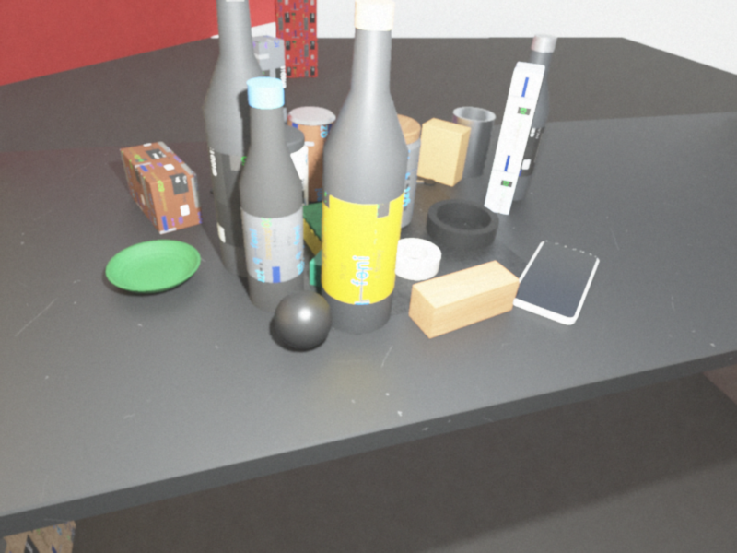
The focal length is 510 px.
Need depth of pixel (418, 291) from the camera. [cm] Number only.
52.6
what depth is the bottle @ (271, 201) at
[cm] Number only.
47.1
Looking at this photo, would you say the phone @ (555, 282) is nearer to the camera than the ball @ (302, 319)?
No.
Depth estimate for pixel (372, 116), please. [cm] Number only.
41.1
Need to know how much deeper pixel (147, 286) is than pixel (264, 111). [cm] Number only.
12.9
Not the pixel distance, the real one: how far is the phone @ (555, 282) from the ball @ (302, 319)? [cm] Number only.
31.9
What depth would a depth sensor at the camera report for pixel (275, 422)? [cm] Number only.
43.4
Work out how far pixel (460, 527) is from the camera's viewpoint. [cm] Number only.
107.5
